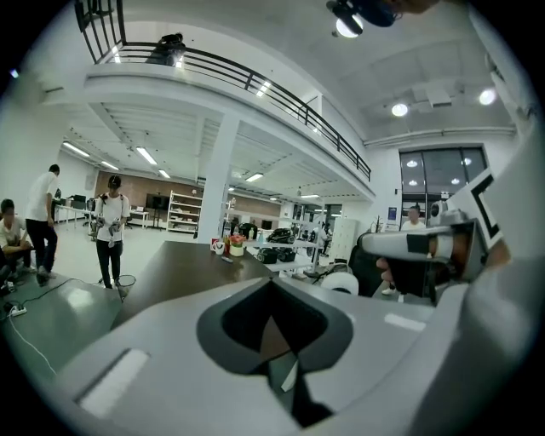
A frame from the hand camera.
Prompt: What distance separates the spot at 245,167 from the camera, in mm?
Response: 3602

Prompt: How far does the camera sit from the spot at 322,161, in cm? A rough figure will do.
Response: 220

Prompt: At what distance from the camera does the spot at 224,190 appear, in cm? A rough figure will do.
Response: 144

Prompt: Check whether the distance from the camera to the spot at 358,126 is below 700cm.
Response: yes

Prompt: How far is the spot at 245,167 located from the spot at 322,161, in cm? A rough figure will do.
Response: 224

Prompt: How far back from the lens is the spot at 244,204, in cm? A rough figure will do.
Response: 554

